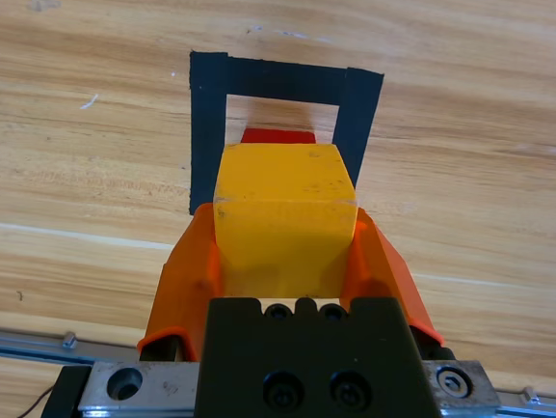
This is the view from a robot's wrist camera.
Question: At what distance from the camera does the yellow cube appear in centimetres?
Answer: ~11.3 cm

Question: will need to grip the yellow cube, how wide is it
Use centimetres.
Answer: ~4.3 cm

